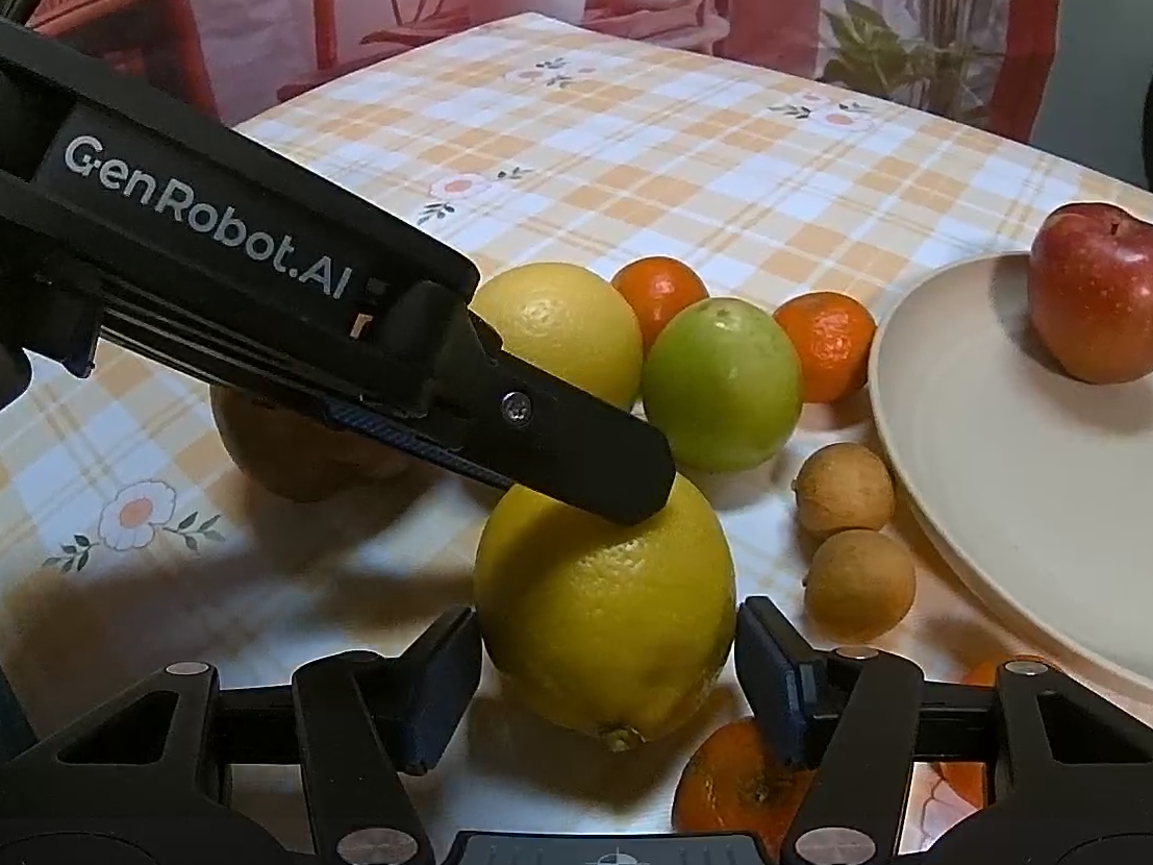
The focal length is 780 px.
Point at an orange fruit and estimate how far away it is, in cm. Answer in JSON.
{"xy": [831, 327], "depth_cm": 22.7}
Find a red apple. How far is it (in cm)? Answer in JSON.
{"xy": [1109, 285], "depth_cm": 20.4}
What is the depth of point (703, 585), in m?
0.131
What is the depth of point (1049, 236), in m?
0.225
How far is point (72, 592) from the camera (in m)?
0.198
